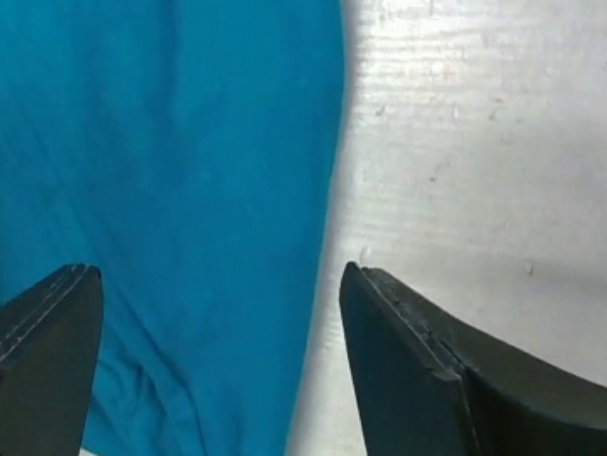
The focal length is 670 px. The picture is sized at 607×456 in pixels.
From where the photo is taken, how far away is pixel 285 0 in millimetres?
221

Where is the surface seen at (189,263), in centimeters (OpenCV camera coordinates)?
(-4.2, 1.3, 24.0)

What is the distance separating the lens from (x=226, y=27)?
22.5 centimetres

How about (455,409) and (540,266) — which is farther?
(540,266)

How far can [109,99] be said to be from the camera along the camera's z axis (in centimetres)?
23.0

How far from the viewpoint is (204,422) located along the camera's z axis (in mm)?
251

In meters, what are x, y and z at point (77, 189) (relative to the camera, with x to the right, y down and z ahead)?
(-0.082, -0.014, 0.235)

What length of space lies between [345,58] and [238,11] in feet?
0.132

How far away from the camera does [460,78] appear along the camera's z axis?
22.3 cm

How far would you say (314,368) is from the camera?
25.1 centimetres

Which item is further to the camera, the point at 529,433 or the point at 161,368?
the point at 161,368

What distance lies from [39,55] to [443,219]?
15.2 cm

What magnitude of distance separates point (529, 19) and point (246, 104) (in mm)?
94

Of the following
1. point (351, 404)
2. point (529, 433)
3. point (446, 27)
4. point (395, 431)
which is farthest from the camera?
point (351, 404)

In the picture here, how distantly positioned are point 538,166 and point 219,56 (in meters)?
0.111

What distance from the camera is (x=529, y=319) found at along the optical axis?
0.755 feet

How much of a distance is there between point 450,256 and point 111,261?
120mm

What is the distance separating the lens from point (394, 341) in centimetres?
11.4

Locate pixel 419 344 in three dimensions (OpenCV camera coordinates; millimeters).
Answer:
(17, 17, 102)

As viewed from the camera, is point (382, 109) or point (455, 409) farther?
point (382, 109)

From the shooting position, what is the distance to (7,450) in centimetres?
8.8

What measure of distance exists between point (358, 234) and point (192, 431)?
97mm

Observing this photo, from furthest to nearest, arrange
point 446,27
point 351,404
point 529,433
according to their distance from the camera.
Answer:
point 351,404
point 446,27
point 529,433
